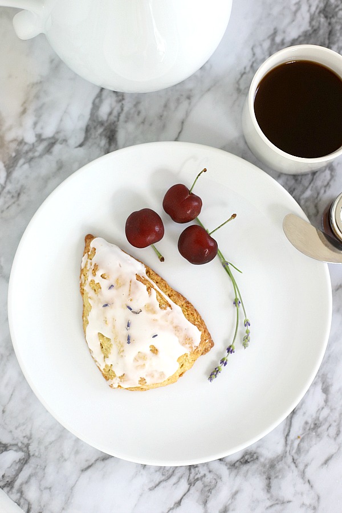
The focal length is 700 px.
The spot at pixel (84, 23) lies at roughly thirty-seven centimetres from the camera.
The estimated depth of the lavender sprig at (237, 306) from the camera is forty-seven centimetres.
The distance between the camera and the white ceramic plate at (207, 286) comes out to forty-seven centimetres.
